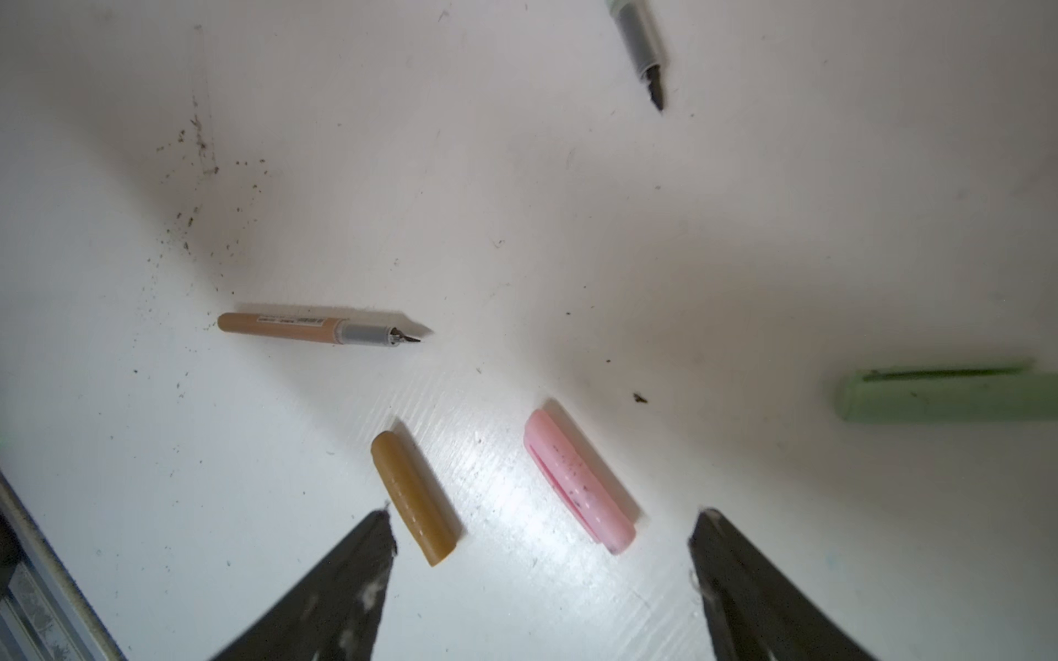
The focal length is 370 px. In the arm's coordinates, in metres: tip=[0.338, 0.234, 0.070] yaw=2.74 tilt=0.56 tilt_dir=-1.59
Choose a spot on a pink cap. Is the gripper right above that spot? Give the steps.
Pink cap: pixel (577, 483)
Spot straight below the gripper: (570, 468)
Error right in the image ≈ 0.003 m
Error up in the image ≈ -0.005 m
Image right, in the arm's axes = (cos(yaw), sin(yaw)) = (cos(2.74), sin(2.74)) = (-0.920, 0.391)
Image up, in the arm's axes = (-sin(yaw), cos(yaw)) = (-0.391, -0.920)
Move = error right * image right + error up * image up = 0.003 * (-0.920, 0.391) + (-0.005) * (-0.391, -0.920) = (-0.001, 0.006) m
New position = tip + move = (0.338, 0.234) + (-0.001, 0.006) = (0.337, 0.240) m
Distance to move = sqrt((-0.001)^2 + 0.006^2) = 0.006 m
Lined up (within 0.02 m)? 0.006 < 0.02, so yes
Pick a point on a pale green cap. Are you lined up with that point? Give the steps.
Pale green cap: pixel (944, 395)
Spot straight below the gripper: (570, 468)
Error right in the image ≈ 0.121 m
Error up in the image ≈ 0.032 m
Image right, in the arm's axes = (cos(yaw), sin(yaw)) = (cos(2.74), sin(2.74)) = (-0.920, 0.391)
Image up, in the arm's axes = (-sin(yaw), cos(yaw)) = (-0.391, -0.920)
Move = error right * image right + error up * image up = 0.121 * (-0.920, 0.391) + 0.032 * (-0.391, -0.920) = (-0.124, 0.018) m
New position = tip + move = (0.338, 0.234) + (-0.124, 0.018) = (0.214, 0.252) m
Distance to move = sqrt((-0.124)^2 + 0.018^2) = 0.125 m
Lined up (within 0.02 m)? 0.125 >= 0.02, so no
